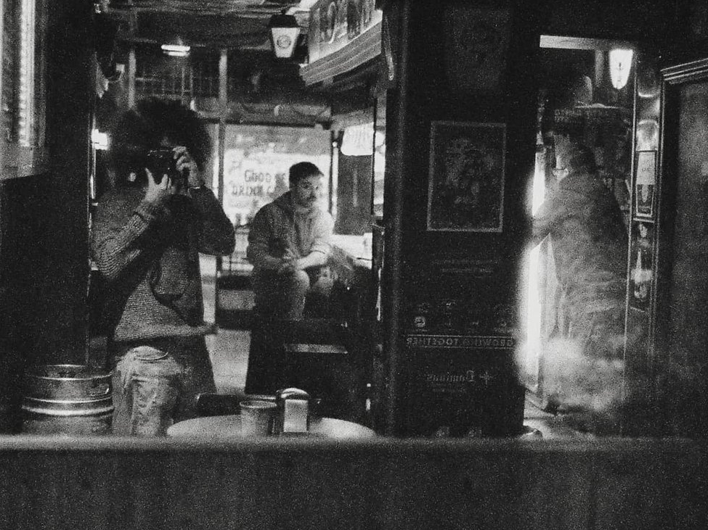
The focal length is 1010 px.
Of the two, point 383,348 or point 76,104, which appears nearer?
point 383,348

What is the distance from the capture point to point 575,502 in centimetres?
327

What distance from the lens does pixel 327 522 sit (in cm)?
317

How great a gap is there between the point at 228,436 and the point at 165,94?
13.7 metres

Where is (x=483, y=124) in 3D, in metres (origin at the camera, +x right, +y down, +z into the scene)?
(0.69, -0.75, 5.35)

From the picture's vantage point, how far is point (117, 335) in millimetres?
5843

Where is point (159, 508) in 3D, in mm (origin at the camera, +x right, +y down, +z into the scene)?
(-595, 746, 3085)

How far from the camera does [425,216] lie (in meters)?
5.34

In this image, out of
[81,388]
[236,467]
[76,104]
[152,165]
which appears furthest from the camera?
[76,104]

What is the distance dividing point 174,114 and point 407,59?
1653 millimetres

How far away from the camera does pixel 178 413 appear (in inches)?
233

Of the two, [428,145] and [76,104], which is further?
[76,104]

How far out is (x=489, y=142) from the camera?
536 cm

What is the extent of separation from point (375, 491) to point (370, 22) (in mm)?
5677

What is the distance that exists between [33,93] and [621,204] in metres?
5.92

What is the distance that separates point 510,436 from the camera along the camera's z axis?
18.0 ft

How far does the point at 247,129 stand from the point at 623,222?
8.25 metres

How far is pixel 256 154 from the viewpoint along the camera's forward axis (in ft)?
50.9

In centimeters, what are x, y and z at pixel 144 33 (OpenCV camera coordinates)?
(-270, -299, 1304)

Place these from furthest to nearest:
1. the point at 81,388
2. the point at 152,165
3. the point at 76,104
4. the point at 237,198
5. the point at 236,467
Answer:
1. the point at 237,198
2. the point at 76,104
3. the point at 152,165
4. the point at 81,388
5. the point at 236,467

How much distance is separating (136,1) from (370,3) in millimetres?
4076

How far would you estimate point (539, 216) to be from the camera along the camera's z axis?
8.55 m
